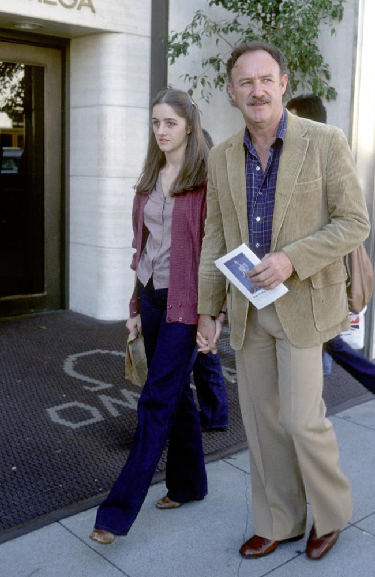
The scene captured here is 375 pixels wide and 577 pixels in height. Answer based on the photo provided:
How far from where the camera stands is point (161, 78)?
6.54 meters

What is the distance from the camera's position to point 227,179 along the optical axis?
2.85m

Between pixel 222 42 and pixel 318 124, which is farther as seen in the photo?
pixel 222 42

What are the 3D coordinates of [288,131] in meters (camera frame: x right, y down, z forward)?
(0.39, -0.60, 2.75)

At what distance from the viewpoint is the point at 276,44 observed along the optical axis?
6.06 m

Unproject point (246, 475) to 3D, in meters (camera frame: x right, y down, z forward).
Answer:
(0.31, 0.98, 3.76)

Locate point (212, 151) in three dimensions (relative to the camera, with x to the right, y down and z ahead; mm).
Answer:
(101, -564, 2947)

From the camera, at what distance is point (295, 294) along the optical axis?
275 cm

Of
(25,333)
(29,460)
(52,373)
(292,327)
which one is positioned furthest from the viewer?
(25,333)

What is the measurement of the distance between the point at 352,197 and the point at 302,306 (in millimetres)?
452

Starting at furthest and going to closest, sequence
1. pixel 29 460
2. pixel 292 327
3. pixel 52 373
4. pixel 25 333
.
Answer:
pixel 25 333 → pixel 52 373 → pixel 29 460 → pixel 292 327

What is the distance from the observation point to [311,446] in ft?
9.19

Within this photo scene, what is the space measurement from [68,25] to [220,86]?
152cm

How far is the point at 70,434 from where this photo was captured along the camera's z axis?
421cm

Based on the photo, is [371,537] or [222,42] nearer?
[371,537]

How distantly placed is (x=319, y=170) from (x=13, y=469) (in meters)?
2.22

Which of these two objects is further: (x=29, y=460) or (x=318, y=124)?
(x=29, y=460)

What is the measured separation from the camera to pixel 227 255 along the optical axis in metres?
2.71

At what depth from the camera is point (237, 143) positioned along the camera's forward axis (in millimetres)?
2863

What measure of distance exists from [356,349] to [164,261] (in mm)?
2817

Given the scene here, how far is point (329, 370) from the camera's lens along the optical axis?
5238 mm

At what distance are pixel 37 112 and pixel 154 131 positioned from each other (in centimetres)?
370

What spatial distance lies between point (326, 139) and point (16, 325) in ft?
14.4
